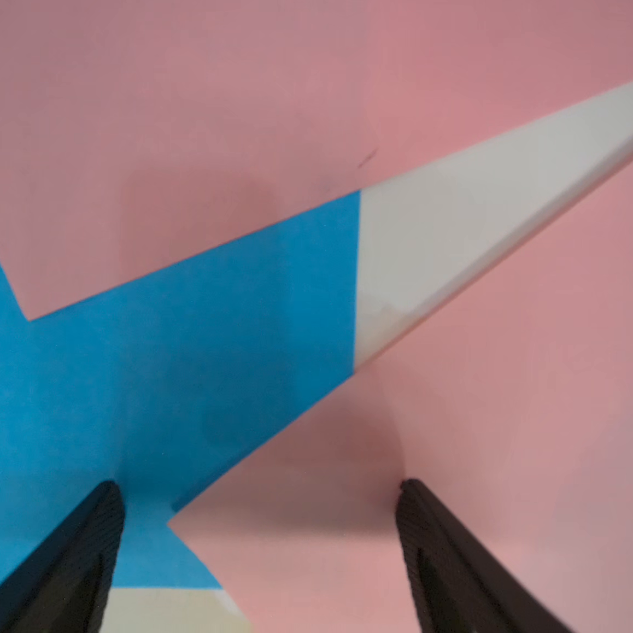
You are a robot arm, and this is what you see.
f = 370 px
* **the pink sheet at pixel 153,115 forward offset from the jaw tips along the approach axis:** 0.03 metres
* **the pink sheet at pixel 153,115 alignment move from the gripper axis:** left: 0.03 metres, up: 0.08 metres
